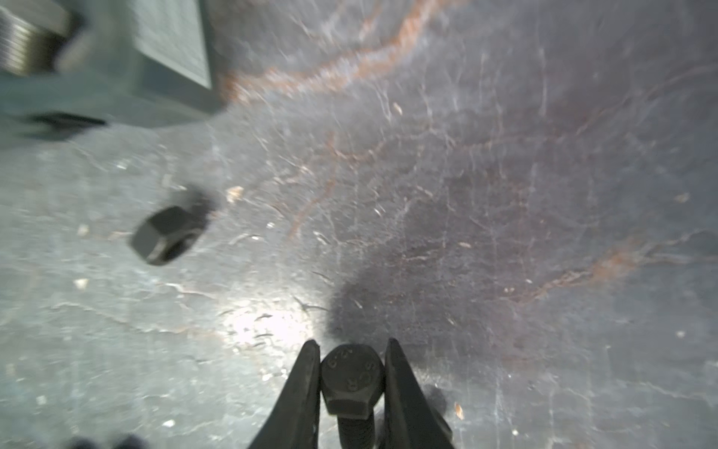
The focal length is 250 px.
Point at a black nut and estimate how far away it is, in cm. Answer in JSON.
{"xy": [168, 232], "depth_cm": 9.2}
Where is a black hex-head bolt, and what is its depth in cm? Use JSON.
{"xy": [352, 368], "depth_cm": 8.0}
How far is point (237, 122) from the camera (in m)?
0.103
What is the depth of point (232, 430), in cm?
12.0
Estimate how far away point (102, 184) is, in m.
0.113
